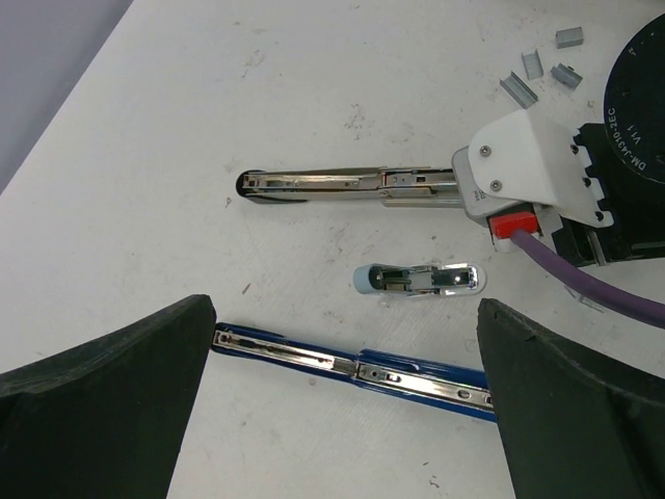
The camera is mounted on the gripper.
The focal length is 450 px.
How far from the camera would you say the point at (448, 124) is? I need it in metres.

0.40 m

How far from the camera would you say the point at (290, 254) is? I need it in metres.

0.43 m

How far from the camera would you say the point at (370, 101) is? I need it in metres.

0.44 m

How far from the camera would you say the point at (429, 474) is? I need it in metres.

0.35 m

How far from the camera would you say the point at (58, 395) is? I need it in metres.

0.08 m

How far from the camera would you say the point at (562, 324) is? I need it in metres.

0.34 m

